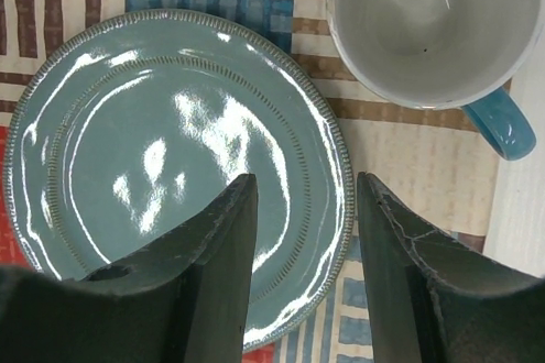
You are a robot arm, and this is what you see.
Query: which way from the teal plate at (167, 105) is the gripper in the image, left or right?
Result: right
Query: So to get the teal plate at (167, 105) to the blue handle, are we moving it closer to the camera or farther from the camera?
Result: closer
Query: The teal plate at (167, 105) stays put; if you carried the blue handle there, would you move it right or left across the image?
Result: left
